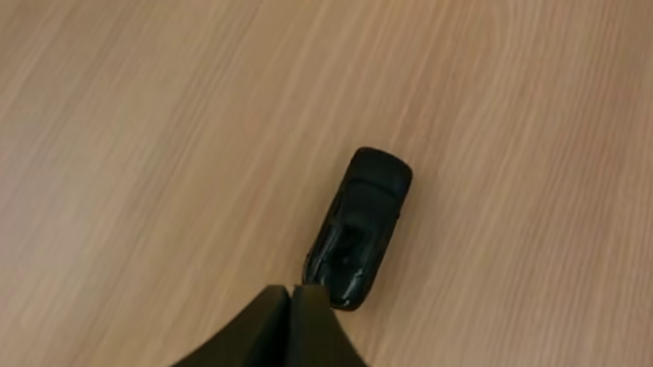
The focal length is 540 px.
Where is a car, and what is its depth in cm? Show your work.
Pixel: (361, 228)
Edge pixels: (326, 216), (388, 241)
Size in pixels = √((388 - 326)² + (241 - 216)²) = 67 px
Real size ≈ 2.7 cm
Distance from the camera = focal length · real size / size in pixels = 540 · 2.7 / 67 = 21.8 cm
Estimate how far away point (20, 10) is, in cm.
23.7
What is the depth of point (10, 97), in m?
0.226
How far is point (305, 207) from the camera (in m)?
0.230
